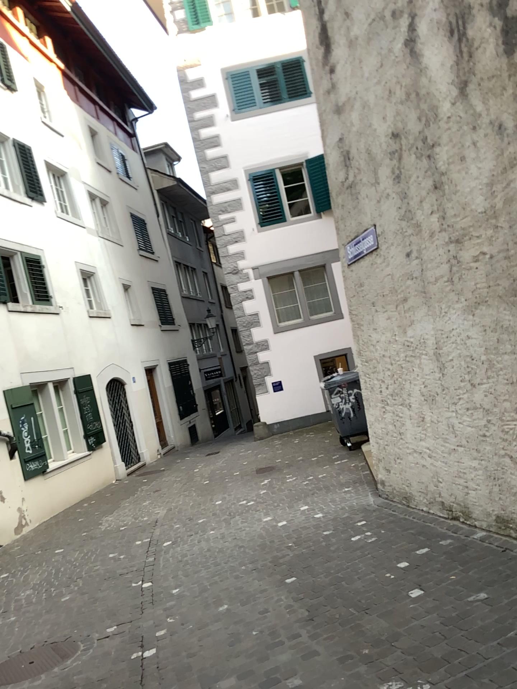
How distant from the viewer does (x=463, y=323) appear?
3.95 metres

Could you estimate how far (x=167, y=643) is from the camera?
13.4ft

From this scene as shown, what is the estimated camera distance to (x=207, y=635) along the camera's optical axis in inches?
158

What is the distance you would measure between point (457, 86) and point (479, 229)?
0.88 m

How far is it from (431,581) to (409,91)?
3.34 metres

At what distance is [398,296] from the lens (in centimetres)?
498

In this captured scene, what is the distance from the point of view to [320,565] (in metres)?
4.62

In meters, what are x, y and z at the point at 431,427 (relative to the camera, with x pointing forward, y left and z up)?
(4.73, -1.44, -0.75)

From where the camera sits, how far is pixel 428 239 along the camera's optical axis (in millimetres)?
4227

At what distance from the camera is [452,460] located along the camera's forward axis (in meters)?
4.47

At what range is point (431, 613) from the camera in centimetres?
320

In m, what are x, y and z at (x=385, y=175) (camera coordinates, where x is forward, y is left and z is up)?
(4.76, -1.07, 1.35)

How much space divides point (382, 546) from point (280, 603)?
3.21 ft

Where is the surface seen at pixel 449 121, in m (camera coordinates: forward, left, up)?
(3.63, -1.22, 1.37)

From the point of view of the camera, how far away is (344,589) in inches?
156
